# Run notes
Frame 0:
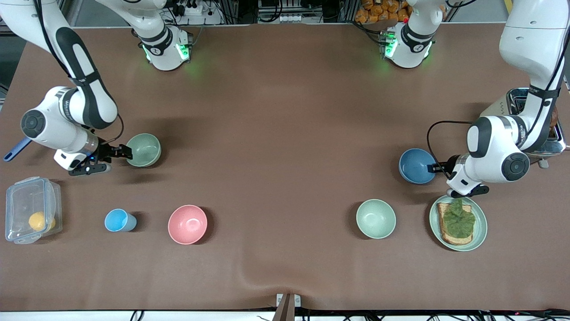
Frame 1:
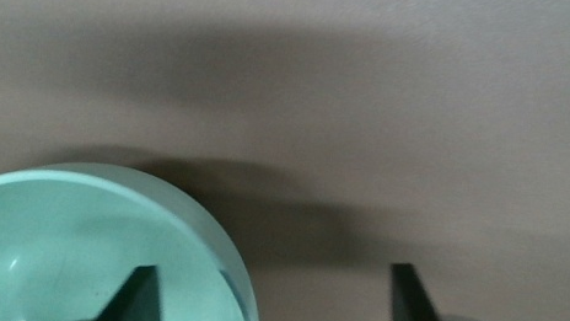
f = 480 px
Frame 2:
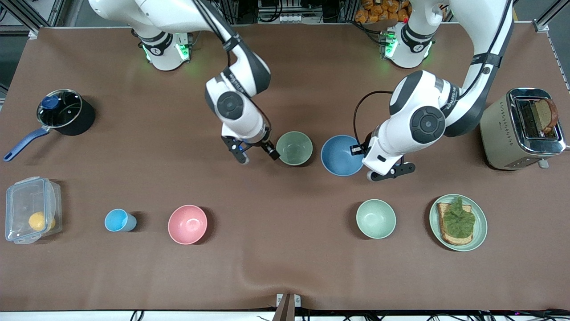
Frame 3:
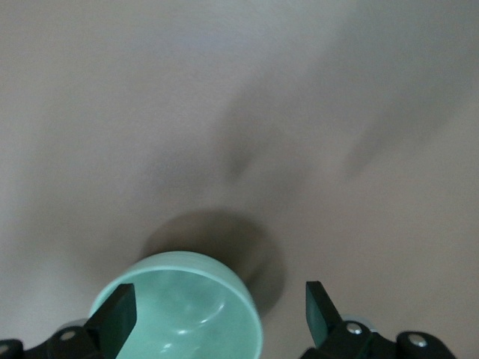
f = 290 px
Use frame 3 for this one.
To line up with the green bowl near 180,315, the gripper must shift left.
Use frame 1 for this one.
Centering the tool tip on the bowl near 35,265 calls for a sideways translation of 4.3 inches left.
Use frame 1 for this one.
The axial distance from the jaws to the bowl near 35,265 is 1.7 inches.
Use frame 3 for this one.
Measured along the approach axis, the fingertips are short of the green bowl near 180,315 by 3.0 inches.
